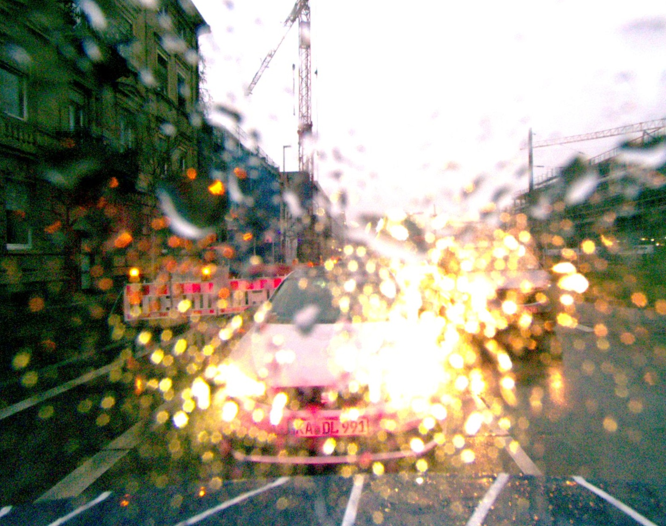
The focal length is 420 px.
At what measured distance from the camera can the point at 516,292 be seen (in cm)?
722

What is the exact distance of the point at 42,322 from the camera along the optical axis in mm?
11038

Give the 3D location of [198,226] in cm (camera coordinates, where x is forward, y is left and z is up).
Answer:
(2448, 743, 206)

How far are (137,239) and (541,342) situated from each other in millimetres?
16216

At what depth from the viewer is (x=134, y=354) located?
34.4 ft

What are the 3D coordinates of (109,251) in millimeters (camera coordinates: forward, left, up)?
(16256, 8121, 413)

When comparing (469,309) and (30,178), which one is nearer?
(469,309)

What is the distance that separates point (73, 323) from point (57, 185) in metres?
5.14

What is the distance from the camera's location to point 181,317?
1101 centimetres

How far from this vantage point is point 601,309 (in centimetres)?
1108

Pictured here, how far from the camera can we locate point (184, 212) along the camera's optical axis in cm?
2269

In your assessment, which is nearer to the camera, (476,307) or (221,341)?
(476,307)

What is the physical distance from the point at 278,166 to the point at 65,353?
32297 mm

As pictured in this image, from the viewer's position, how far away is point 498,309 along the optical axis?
23.8 feet

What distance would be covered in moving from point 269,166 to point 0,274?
25663 millimetres

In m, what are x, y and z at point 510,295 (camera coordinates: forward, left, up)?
(7.29, -3.18, -0.57)

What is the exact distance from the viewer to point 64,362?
7526 millimetres

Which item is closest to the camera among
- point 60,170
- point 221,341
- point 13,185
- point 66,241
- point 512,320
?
point 512,320

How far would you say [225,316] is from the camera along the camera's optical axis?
37.4 ft

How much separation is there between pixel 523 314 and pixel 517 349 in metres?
0.63

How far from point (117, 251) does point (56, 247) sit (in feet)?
10.3

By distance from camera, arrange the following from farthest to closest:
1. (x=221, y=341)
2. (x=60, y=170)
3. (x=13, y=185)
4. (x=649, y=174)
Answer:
(x=649, y=174)
(x=60, y=170)
(x=13, y=185)
(x=221, y=341)
